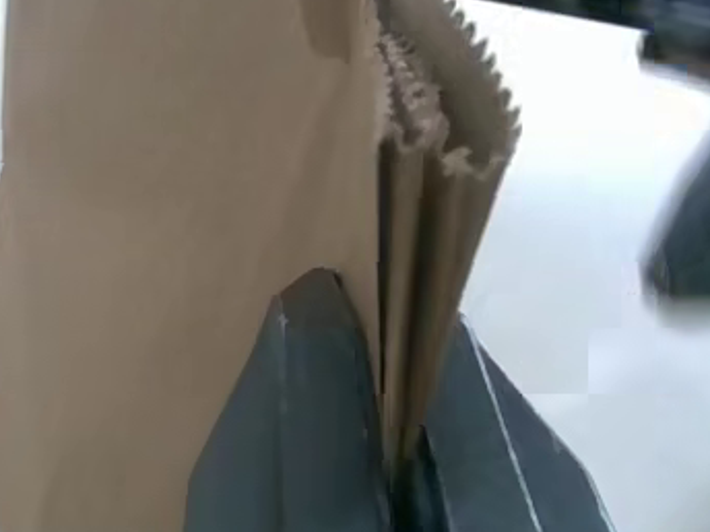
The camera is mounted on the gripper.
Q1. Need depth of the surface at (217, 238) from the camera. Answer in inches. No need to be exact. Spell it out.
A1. four inches

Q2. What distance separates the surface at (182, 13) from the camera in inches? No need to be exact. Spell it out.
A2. five inches

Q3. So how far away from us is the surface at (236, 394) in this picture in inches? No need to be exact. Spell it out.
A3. three inches

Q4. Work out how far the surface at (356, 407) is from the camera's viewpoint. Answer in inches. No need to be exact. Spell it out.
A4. three inches

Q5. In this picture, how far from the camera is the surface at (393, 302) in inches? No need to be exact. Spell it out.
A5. three inches

